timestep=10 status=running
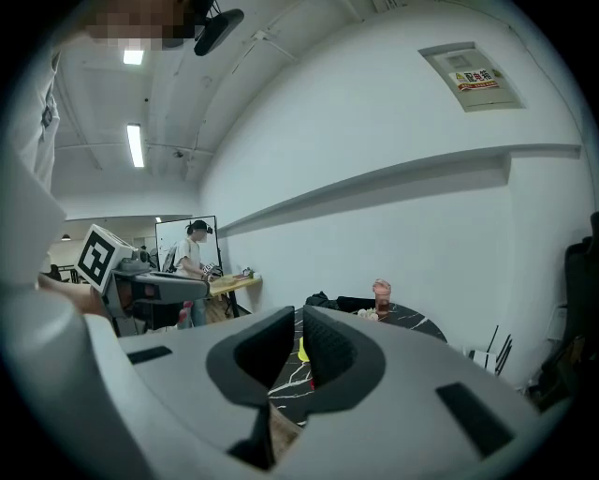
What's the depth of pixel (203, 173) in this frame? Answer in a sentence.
Measured from the camera, pixel (203, 173) is 305.2 cm away.
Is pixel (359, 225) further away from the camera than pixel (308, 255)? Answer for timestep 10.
no
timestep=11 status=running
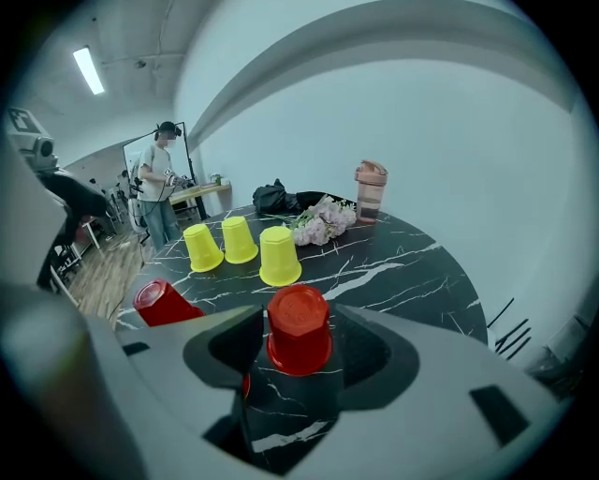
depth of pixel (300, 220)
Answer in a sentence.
The distance from the camera to pixel (300, 220) comes out to 31.3 cm.
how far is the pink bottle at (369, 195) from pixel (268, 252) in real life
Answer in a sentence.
Pixel (268, 252) and the pink bottle at (369, 195) are 34.4 cm apart.
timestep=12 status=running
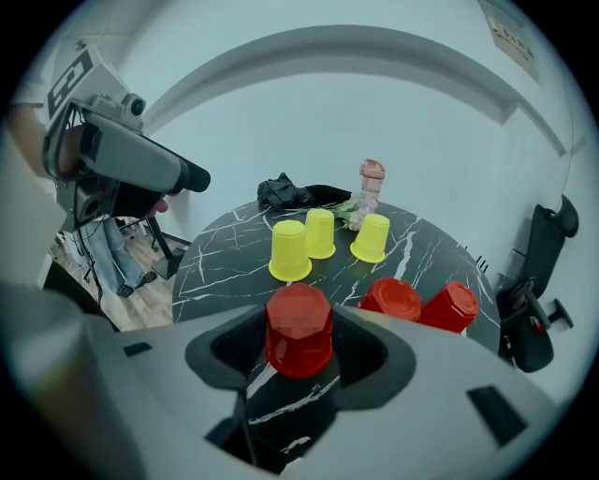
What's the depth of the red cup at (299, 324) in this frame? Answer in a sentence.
The distance from the camera to the red cup at (299, 324) comes out to 9.6 cm.
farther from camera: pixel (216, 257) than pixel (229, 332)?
yes
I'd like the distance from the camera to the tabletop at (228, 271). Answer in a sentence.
The camera depth at the tabletop at (228, 271) is 22.8 cm.
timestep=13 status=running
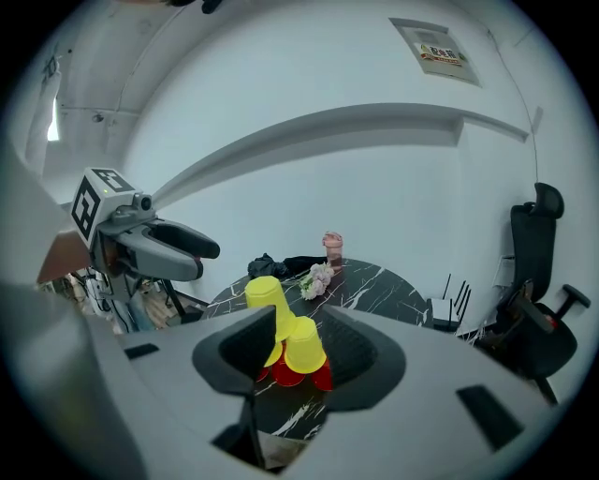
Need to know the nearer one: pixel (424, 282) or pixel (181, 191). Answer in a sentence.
Looking at pixel (424, 282) and pixel (181, 191), what sits nearer the lens is pixel (424, 282).
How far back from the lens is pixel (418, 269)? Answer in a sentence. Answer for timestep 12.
The distance between the lens and pixel (418, 269) is 23.1 cm.
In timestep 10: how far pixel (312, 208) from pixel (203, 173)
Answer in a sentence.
The segment joining pixel (312, 208) and pixel (203, 173) has a length of 351.1 cm.
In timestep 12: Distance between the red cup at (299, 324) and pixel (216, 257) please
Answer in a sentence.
Taking depth into account, the red cup at (299, 324) and pixel (216, 257) are 23.1 cm apart.
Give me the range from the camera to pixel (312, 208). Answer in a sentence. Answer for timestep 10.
From the look of it, pixel (312, 208) is 110.8 cm from the camera.
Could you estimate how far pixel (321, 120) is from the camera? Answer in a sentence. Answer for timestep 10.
The depth of pixel (321, 120) is 79.9 cm.
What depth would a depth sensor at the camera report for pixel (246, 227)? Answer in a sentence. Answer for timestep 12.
Pixel (246, 227) has a depth from the camera of 36.0 cm.
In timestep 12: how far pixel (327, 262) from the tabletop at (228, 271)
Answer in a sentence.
Going straight from pixel (327, 262) to the tabletop at (228, 271) covers 17.6 cm.
